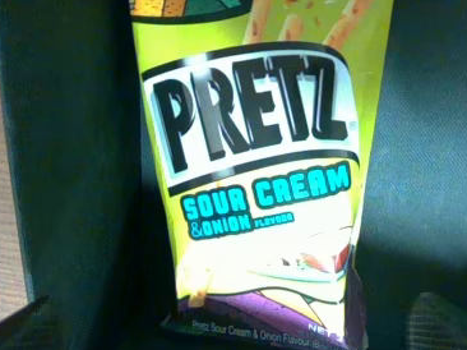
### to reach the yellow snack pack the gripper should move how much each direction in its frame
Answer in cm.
right by 0.7 cm / up by 6.2 cm / forward by 4.9 cm

